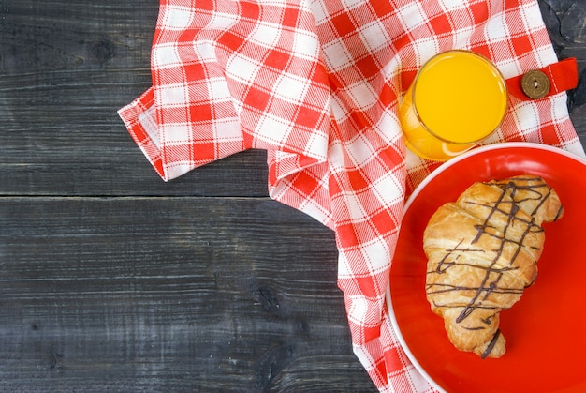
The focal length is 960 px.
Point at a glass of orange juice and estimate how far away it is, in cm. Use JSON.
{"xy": [452, 105], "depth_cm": 75.1}
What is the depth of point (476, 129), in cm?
74.8
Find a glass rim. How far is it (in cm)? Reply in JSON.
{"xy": [485, 61], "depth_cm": 75.0}
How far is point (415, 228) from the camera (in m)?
0.776
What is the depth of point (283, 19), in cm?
76.1
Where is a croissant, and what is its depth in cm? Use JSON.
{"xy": [485, 257], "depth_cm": 73.2}
